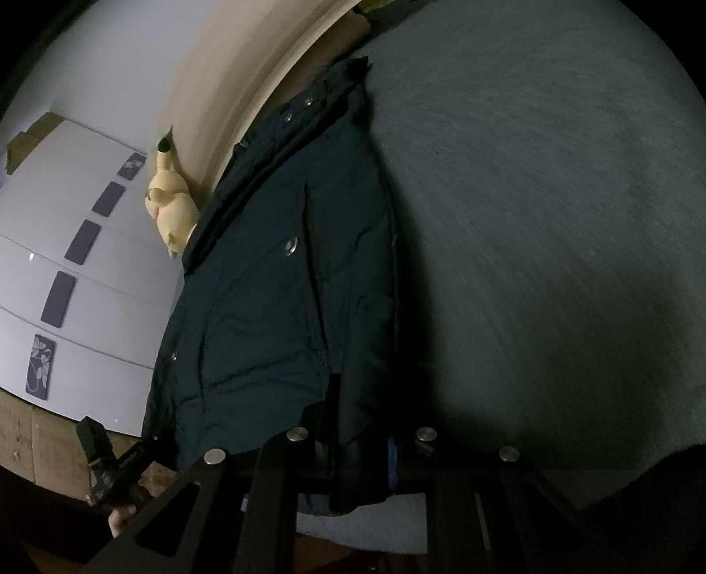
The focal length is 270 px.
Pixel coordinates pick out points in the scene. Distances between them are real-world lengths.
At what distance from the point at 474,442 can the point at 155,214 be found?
93.8 cm

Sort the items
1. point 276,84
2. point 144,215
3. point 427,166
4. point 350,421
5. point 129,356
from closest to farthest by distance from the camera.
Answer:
point 350,421
point 427,166
point 276,84
point 129,356
point 144,215

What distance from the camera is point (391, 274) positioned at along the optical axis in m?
0.13

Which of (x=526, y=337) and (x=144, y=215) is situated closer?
(x=526, y=337)

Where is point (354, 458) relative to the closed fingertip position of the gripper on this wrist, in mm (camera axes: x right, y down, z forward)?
(-1, 13, -51)

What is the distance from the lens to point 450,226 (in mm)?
131

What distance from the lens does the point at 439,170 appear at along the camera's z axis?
14.6 centimetres

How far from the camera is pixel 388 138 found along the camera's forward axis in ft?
0.64

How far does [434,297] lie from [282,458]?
0.10 meters

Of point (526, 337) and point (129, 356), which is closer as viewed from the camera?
point (526, 337)

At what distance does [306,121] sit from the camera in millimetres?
242

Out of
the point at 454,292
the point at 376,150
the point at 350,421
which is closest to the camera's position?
the point at 350,421

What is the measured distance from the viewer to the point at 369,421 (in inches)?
3.38

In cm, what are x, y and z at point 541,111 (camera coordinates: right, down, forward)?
(11.3, -11.8, 10.1)

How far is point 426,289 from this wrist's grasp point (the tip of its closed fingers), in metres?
0.06

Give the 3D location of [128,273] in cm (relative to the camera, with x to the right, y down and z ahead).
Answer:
(-134.9, -18.9, 117.4)

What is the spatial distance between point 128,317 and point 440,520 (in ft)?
5.46

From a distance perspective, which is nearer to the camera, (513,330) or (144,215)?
(513,330)

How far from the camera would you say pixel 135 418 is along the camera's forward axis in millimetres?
928

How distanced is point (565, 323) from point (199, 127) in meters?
0.95

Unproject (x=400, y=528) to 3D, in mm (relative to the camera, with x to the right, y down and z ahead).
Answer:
(21, 102, 91)

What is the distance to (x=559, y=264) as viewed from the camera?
0.09 metres

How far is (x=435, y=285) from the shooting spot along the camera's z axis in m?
0.13

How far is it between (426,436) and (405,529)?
0.06 metres

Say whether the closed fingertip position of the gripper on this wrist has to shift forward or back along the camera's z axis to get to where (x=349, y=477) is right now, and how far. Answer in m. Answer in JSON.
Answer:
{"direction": "back", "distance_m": 0.055}

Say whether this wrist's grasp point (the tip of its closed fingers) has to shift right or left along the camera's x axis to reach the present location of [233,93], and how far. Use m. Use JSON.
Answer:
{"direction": "left", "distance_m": 0.335}

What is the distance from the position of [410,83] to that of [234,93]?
60.9 centimetres
